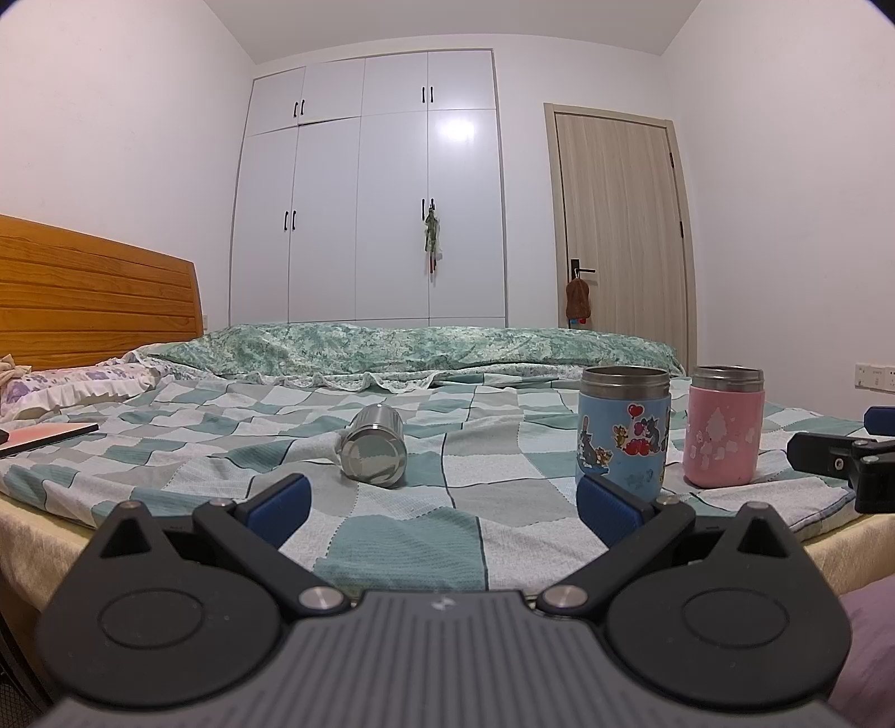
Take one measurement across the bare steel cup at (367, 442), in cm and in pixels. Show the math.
True size: about 6.5 cm
Edges: (341, 436), (406, 451)
Apparent size = sqrt((406 - 341)^2 + (451 - 436)^2) = 67 px
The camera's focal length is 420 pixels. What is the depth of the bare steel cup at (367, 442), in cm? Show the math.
Distance from the camera = focal length * true size / apparent size = 420 * 6.5 / 67 = 40.7 cm
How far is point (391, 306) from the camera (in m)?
2.397
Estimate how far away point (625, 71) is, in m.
2.213
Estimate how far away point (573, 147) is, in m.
2.282
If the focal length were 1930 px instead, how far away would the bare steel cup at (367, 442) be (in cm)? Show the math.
Distance from the camera = focal length * true size / apparent size = 1930 * 6.5 / 67 = 187.2 cm
